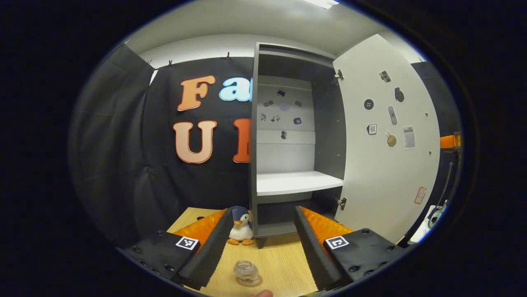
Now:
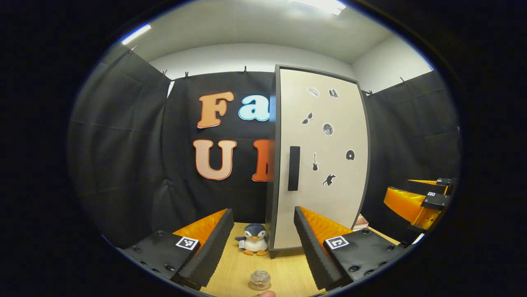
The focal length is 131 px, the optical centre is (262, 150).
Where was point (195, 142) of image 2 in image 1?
[175, 125]
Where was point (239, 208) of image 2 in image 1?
[220, 192]
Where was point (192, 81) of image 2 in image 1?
[175, 68]
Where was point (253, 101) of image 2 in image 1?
[234, 83]
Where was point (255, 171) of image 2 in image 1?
[236, 152]
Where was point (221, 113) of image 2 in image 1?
[202, 95]
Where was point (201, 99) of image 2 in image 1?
[182, 83]
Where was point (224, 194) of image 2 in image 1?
[204, 178]
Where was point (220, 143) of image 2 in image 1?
[200, 124]
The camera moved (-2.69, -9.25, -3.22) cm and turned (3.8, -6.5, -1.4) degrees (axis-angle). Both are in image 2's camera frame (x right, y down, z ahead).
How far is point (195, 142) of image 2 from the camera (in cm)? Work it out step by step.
Same point in image 1: (175, 125)
Lens distortion: too large to triangulate
Depth ~ 89.1 cm
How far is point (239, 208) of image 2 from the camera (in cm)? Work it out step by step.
Same point in image 1: (220, 192)
Lens distortion: too large to triangulate
Depth ~ 87.7 cm
